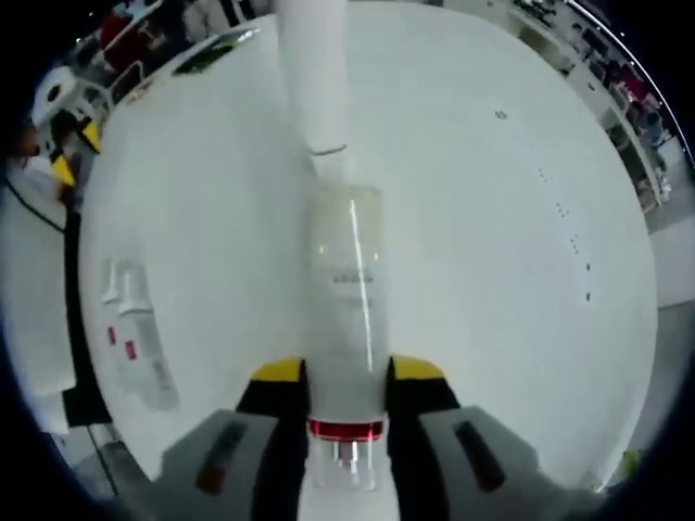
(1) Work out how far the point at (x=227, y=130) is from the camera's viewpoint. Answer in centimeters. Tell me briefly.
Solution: Roughly 16.8 cm.
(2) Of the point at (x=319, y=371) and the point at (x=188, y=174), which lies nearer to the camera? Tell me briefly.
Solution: The point at (x=319, y=371) is the nearer one.
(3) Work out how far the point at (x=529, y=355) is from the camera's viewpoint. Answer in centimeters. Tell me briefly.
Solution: The depth is 13.1 cm.
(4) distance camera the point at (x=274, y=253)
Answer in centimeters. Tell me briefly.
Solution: Looks like 14.5 cm.
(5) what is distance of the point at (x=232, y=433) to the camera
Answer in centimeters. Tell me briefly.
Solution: I'd estimate 4.3 cm.
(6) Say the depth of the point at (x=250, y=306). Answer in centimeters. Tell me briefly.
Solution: Around 13.9 cm.
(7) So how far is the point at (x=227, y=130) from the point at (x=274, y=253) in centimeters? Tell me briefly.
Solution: Straight line: 13.6 cm.
